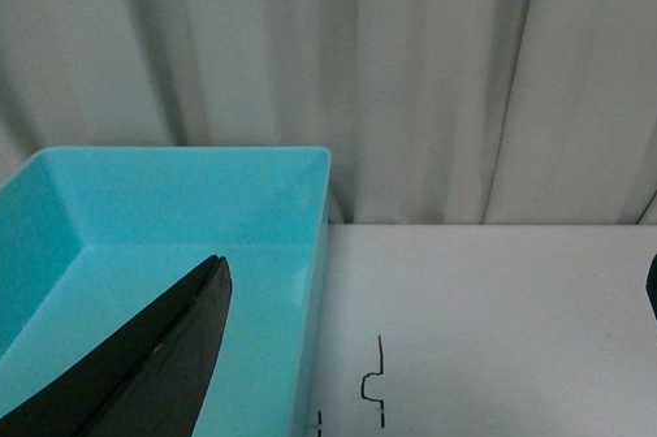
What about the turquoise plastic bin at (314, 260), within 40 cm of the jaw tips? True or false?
True
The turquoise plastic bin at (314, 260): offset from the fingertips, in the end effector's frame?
5.5 cm to the left / 16.4 cm down / 18.3 cm forward
